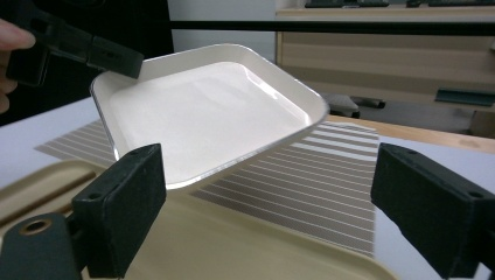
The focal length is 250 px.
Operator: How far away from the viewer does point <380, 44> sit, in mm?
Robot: 1180 millimetres
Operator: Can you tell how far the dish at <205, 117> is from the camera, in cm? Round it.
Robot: 21 centimetres
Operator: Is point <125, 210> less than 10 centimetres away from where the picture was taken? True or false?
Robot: true
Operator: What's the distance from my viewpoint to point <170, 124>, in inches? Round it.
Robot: 8 inches
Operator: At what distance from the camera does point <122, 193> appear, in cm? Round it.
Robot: 6 centimetres
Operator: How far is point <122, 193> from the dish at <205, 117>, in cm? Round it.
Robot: 15 centimetres
